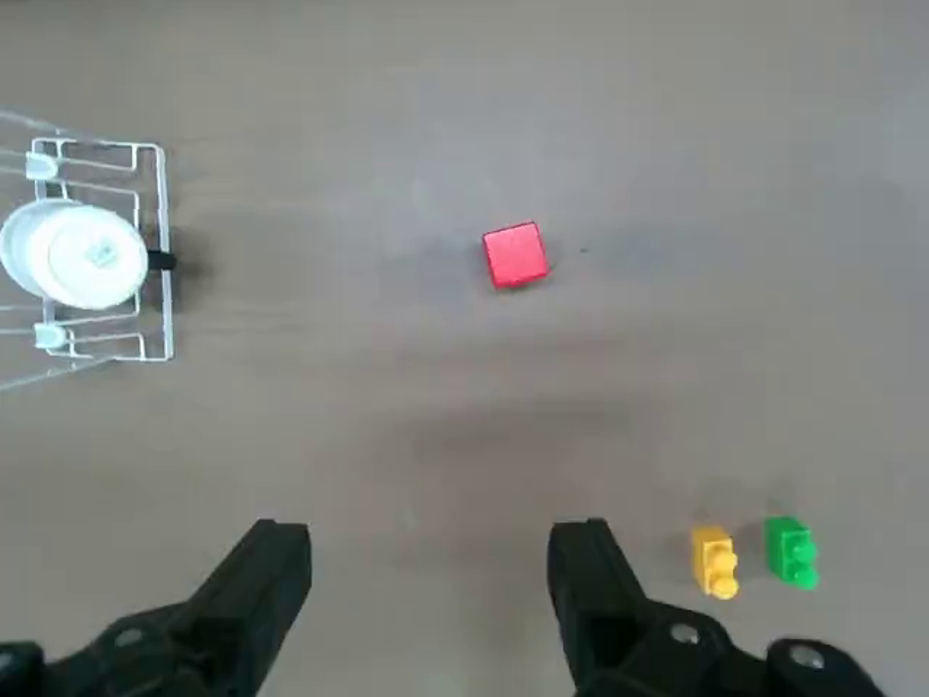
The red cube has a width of 0.049 m.
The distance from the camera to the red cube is 0.493 m.
